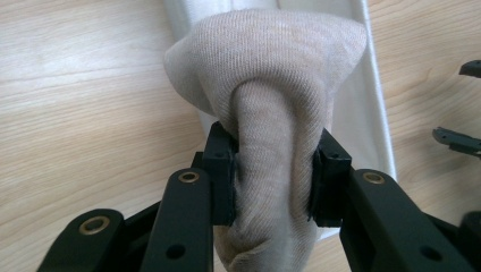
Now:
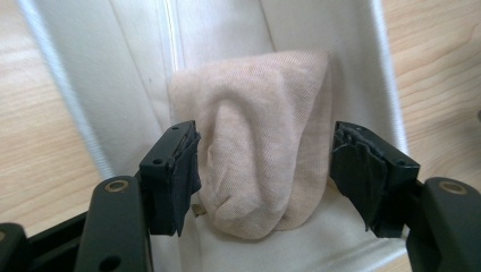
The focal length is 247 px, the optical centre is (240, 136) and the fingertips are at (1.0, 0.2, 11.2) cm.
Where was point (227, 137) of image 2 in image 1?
[264, 143]
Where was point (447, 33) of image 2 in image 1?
[410, 74]
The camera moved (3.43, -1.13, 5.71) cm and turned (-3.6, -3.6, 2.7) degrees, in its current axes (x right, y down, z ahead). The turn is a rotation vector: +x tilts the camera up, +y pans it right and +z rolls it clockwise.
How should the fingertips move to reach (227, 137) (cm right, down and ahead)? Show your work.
Same point in image 1: (264, 143)
Lens distortion: small
Without the rotation = (264, 143) rotated by (3.6, 3.6, -2.7) degrees = (280, 126)
Shift in x = 280 − 227 = 53 px
Pixels from centre = 280 − 240 = 40 px
Depth = (focal length × move right − pixels from centre × move ahead) / shift = (247 × 3.43 − 40 × 5.71) / 53 = (847.21 − 228.4) / 53 = 618.81 / 53 = 11.7 cm
Right of the camera = (x − centre x) × depth / focal length = (227 − 240) × 11.7 / 247 = -0.6 cm
Down from the camera = (y − centre y) × depth / focal length = (137 − 136) × 11.7 / 247 = 0.0 cm
From the fingertips = (right, down, depth) − fingertips = (-0.6, 0.0, 11.7) − (1.0, 0.2, 11.2) = (-1.6, -0.2, 0.5) cm
Is that point where the fingertips would close? maybe
